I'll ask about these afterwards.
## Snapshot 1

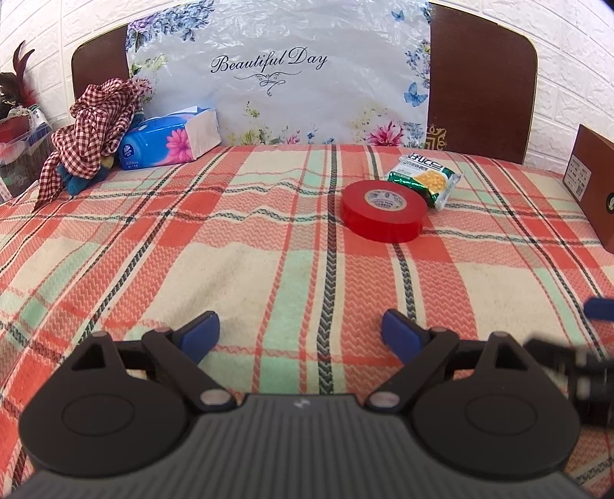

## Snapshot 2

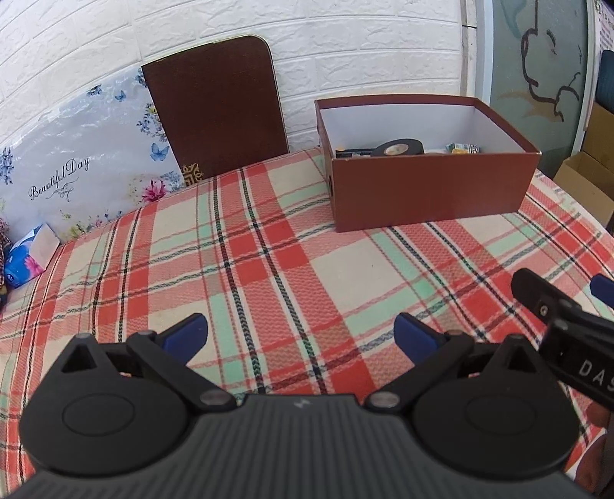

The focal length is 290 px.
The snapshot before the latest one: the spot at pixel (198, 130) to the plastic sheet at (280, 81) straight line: 5.5 inches.
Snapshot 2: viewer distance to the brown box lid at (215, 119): 17.6 inches.
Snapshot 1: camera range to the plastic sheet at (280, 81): 14.4 inches.
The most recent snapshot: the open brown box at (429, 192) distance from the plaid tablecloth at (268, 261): 8.2 inches.
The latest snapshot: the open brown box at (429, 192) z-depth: 12.0 inches.
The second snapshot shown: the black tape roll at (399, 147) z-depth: 14.6 inches.
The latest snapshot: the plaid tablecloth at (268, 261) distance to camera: 13.3 inches.
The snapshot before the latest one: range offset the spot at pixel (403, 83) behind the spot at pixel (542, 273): 7.0 inches.
